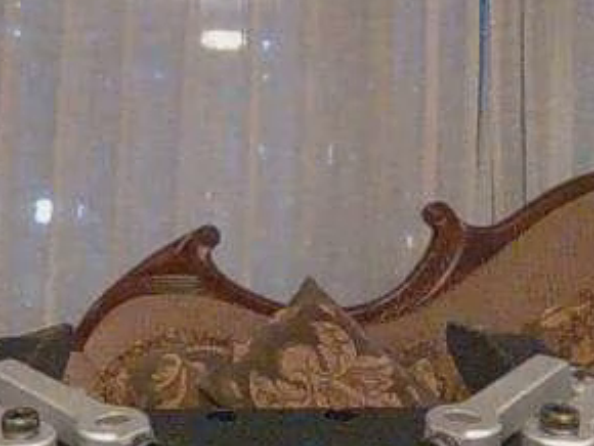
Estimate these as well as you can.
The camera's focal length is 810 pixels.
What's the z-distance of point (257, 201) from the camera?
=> around 257 cm
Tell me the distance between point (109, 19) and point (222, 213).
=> around 71 cm
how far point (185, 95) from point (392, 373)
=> around 123 cm
